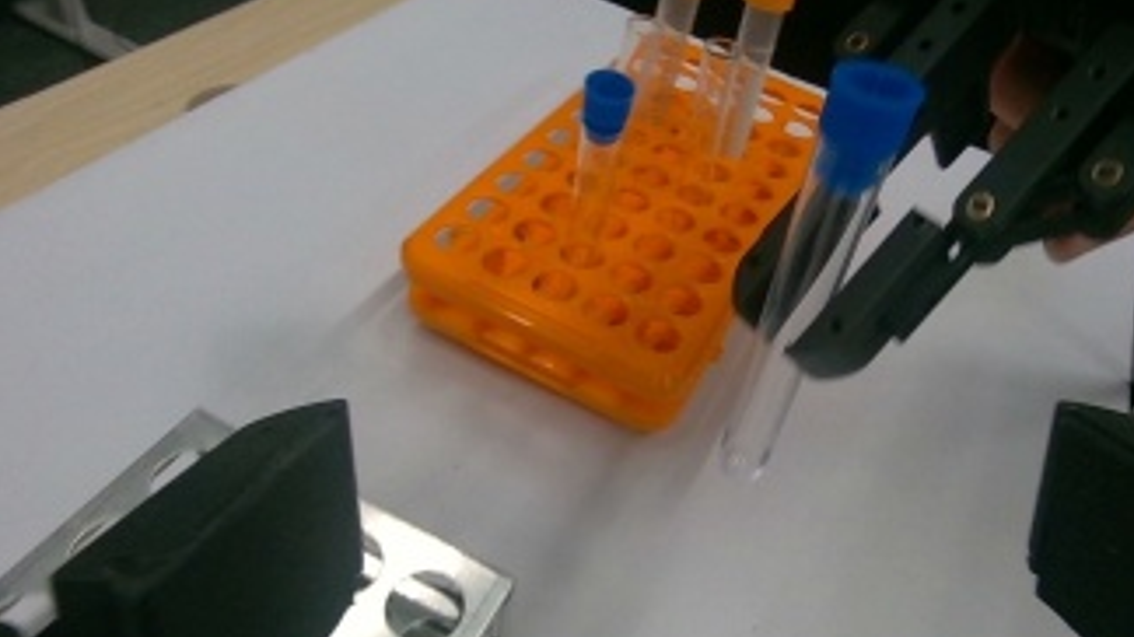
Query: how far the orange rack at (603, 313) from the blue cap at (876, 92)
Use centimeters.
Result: 17.2 cm
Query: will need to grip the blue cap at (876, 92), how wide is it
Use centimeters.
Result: 1.4 cm
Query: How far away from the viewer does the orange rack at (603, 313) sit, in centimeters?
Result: 29.6 cm
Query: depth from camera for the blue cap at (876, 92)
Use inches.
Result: 5.3 in
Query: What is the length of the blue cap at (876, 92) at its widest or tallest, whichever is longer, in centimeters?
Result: 2.3 cm
